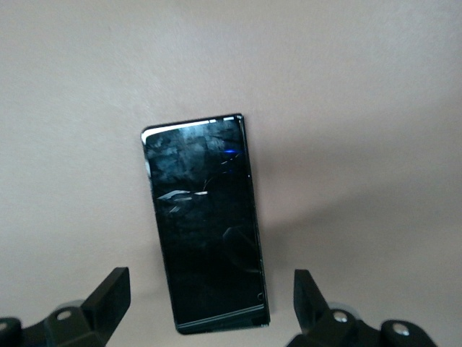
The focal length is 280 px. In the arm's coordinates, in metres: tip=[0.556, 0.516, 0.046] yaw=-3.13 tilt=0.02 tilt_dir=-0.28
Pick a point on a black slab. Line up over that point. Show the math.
Black slab: pixel (206, 220)
Where the gripper would land: (218, 252)
Error right in the image ≈ -0.008 m
Error up in the image ≈ 0.024 m
Image right, in the arm's axes = (cos(yaw), sin(yaw)) = (cos(-3.13), sin(-3.13)) = (-1.000, -0.012)
Image up, in the arm's axes = (-sin(yaw), cos(yaw)) = (0.012, -1.000)
Move = error right × image right + error up × image up = -0.008 × (-1.000, -0.012) + 0.024 × (0.012, -1.000) = (0.008, -0.024) m
New position = tip + move = (0.556, 0.516) + (0.008, -0.024) = (0.564, 0.492) m
Length of the move = √(0.008² + (-0.024)²) = 0.025 m
Lined up before the move (within 0.02 m)? 0.025 ≥ 0.02, so no
